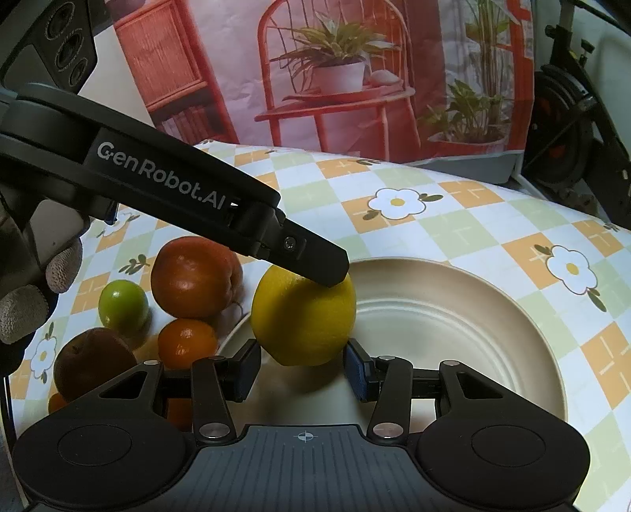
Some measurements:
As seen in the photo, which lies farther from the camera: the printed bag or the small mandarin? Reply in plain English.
The printed bag, by depth.
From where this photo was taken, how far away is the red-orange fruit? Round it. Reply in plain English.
Its depth is about 18 cm.
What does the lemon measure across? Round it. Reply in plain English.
5 cm, roughly.
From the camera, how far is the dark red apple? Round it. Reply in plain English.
14 cm or so.
